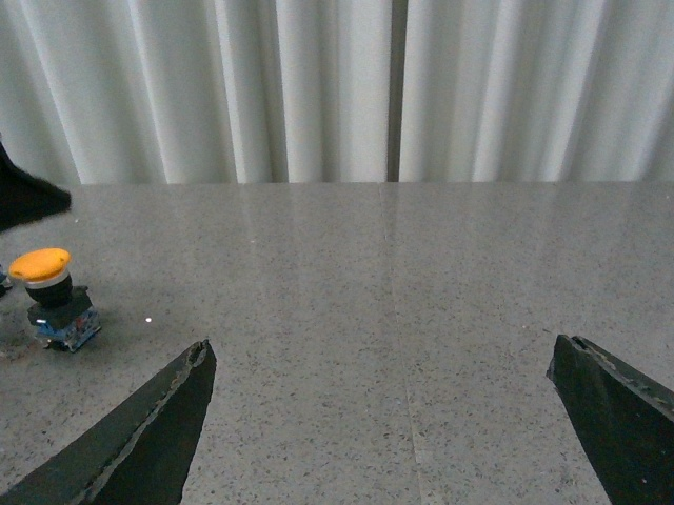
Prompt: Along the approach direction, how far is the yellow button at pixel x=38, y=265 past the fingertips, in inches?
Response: 7.2 inches.

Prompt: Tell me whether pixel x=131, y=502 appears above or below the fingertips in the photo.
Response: Below.

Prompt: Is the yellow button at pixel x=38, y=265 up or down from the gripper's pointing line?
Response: Down.

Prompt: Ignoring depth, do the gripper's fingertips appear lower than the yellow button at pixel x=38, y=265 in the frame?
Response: Yes.

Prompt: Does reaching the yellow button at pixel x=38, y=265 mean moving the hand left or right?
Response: Left.

